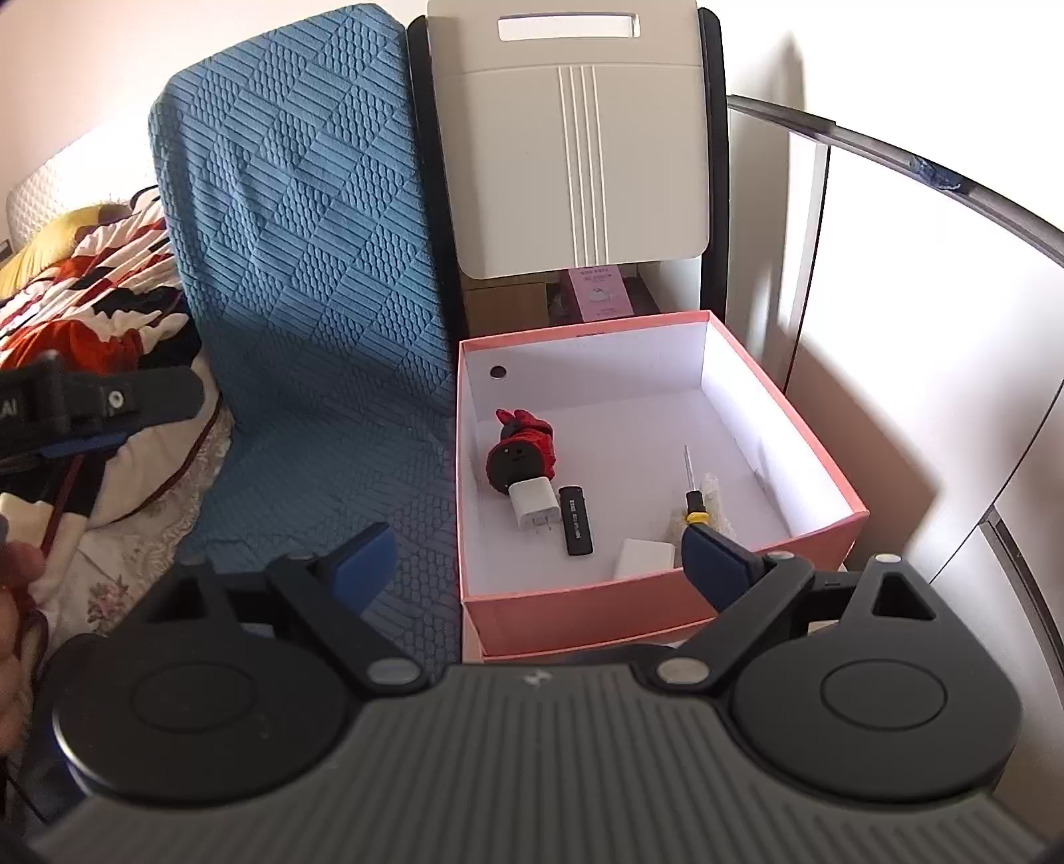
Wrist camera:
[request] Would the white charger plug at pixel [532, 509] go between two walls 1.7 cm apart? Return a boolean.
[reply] False
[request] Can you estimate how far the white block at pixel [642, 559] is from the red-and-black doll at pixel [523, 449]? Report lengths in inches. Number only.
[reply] 6.0
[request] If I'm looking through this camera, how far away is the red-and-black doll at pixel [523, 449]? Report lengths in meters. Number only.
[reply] 0.474
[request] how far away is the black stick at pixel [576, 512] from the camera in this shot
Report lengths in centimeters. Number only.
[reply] 47.2
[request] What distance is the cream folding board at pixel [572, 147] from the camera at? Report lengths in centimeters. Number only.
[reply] 45.2
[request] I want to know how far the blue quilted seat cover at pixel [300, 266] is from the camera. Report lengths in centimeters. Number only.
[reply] 50.1
